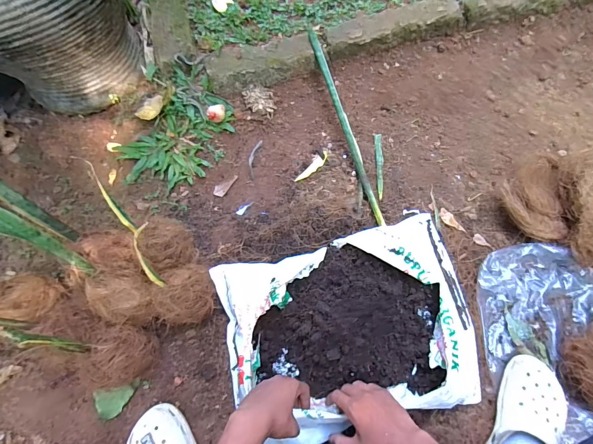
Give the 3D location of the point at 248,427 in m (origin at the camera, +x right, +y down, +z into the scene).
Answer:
(-0.054, 0.242, 0.406)

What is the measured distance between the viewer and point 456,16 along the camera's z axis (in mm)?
791

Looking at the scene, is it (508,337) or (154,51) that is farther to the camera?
(154,51)

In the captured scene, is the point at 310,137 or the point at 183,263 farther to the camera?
the point at 310,137

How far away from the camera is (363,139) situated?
77.1 cm

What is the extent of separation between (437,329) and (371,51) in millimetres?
660

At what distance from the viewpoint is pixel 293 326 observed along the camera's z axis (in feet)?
2.015

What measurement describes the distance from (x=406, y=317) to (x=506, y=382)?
19.5 centimetres

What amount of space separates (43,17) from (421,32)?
74.9 centimetres

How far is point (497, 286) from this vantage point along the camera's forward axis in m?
0.596

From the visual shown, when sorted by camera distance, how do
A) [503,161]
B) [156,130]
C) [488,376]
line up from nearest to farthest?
[488,376]
[503,161]
[156,130]

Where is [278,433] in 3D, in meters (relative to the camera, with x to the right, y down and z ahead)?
(-0.021, 0.280, 0.452)

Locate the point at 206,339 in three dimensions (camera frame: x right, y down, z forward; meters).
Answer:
(-0.162, 0.216, 0.646)

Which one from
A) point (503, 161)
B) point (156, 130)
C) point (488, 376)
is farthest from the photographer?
point (156, 130)

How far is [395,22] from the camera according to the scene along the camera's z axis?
78.6cm

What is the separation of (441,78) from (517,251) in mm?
456

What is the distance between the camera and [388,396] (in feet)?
1.655

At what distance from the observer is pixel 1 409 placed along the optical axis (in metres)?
0.629

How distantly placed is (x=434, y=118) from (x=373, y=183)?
0.233 m

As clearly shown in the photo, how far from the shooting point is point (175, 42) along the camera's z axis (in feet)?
2.621

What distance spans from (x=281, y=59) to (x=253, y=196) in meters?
0.324

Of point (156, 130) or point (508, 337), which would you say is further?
point (156, 130)

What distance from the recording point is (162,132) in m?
0.799
